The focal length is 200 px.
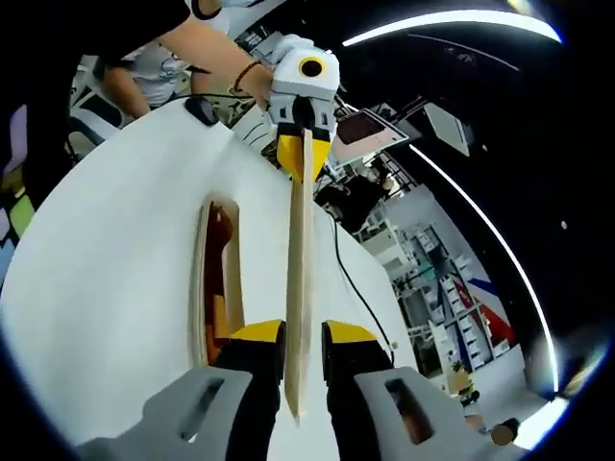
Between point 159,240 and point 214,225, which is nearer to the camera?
point 159,240

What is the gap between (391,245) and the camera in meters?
3.11

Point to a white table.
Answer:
(106, 288)

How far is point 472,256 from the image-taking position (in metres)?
3.67

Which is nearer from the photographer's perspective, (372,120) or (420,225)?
(372,120)

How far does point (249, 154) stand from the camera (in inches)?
18.27

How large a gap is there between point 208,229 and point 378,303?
2.042 ft

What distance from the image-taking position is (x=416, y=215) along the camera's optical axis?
16.958 ft

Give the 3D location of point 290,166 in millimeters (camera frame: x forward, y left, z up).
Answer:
(178, 14, 58)

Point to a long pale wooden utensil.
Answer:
(298, 279)

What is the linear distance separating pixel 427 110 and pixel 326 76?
10.999ft

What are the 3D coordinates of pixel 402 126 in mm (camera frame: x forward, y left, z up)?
(1538, -891, 960)

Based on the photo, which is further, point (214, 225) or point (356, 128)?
point (356, 128)

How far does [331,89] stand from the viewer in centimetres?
20.2

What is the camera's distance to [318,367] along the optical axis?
0.839ft

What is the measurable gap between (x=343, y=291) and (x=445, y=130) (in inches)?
127.54

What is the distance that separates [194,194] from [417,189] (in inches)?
255.92

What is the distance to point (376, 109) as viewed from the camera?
5.268 ft

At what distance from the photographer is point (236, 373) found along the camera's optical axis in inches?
2.22

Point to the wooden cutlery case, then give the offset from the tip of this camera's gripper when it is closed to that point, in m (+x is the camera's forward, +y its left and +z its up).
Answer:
[213,288], offset (0.068, 0.110, -0.008)
